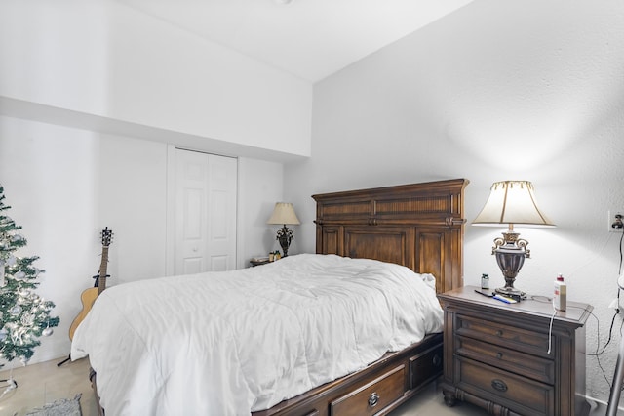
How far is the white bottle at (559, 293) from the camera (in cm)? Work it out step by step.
Edges: (559, 274), (559, 311)
True size ≈ 21.4 cm
Apparent size = 311 − 274 = 37 px
Focal length ≈ 300 px
Distance = focal length × true size / apparent size = 300 × 21.4 / 37 = 173.5 cm
